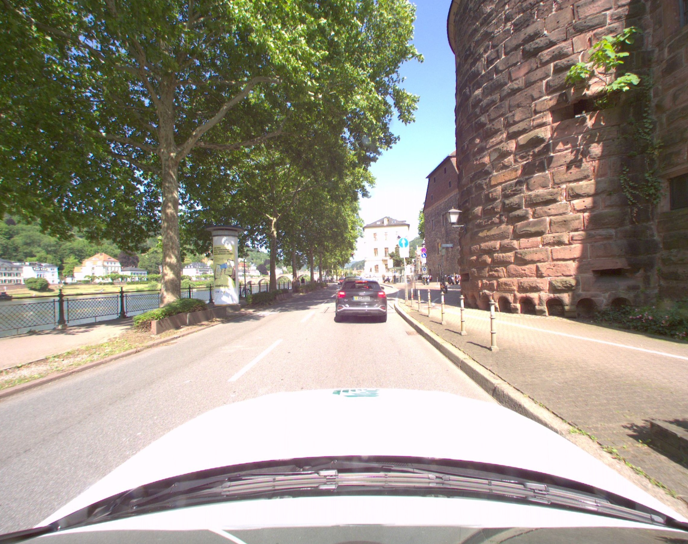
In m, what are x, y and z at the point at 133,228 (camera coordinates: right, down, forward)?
(-10.86, -2.21, 15.45)

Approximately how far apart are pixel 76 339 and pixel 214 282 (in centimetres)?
683

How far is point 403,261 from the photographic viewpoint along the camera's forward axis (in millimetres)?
47399

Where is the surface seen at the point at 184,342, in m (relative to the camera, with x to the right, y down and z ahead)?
(-4.42, 1.93, 8.18)

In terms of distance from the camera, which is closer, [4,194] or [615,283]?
[615,283]

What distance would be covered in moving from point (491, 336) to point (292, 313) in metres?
8.80

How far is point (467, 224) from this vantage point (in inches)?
432

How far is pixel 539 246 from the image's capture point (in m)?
8.40

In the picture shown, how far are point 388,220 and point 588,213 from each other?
227 ft

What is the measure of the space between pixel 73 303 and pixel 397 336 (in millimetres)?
11330

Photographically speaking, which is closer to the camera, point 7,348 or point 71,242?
point 7,348

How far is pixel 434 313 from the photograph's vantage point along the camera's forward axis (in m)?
10.2

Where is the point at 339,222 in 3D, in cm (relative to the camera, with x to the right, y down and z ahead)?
(-39, -513, 3092)

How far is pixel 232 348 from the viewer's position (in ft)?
22.1

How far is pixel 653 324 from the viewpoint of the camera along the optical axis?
6066 millimetres

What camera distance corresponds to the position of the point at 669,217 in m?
6.85

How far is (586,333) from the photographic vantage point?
5833 millimetres

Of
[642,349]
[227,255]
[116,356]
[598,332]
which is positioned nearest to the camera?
[642,349]

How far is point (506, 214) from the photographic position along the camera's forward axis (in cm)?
916

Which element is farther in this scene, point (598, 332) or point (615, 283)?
point (615, 283)

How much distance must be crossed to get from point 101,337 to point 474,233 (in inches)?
474

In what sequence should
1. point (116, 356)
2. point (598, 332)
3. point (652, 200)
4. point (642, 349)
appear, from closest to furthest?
point (642, 349)
point (598, 332)
point (116, 356)
point (652, 200)

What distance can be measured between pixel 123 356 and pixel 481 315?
9645 mm
